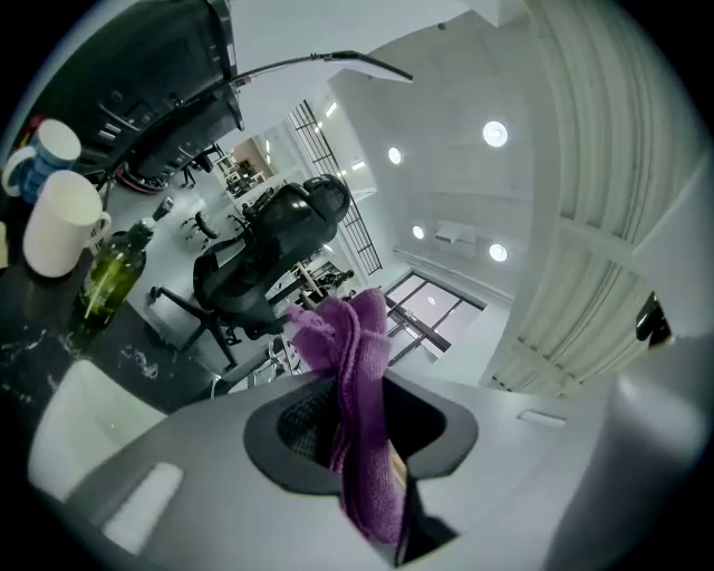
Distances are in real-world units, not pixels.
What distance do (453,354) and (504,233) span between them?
329.9 cm

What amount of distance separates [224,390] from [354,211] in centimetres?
620.5

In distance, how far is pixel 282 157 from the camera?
13.372 feet

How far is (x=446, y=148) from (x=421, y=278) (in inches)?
174.14

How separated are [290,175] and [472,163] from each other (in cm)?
486.6

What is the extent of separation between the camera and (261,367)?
222mm

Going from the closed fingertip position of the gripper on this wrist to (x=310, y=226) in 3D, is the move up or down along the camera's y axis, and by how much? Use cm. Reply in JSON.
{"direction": "up", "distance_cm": 28.9}

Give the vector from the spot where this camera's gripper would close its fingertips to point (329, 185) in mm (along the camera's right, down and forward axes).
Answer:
(-125, -507, 578)

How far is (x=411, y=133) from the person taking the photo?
3.600 m

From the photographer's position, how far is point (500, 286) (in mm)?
4092

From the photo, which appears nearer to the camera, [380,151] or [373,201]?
[380,151]

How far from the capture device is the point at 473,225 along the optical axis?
4015mm

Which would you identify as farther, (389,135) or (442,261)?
(442,261)

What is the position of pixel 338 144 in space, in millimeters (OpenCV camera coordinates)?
(-555, -4601, 4487)

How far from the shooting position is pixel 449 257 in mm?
5303

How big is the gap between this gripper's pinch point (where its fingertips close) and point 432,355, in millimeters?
4990

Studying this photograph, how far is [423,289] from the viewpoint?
5.933m

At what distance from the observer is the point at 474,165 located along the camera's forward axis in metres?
3.053

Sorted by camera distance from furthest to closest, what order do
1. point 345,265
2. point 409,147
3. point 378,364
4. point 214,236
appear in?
point 345,265 > point 409,147 > point 214,236 > point 378,364

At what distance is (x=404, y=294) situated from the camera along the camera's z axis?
6.093 meters

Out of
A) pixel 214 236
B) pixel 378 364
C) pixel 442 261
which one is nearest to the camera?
pixel 378 364

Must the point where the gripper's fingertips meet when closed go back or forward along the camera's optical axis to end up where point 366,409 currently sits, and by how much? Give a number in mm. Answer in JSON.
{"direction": "back", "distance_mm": 24}

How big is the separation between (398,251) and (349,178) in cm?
347.4

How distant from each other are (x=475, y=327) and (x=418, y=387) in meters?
4.907

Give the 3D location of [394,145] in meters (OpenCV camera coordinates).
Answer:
(1.169, -4.284, 4.172)

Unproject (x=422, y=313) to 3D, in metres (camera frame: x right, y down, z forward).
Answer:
(2.183, 0.909, 5.289)

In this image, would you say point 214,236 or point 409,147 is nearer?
point 214,236
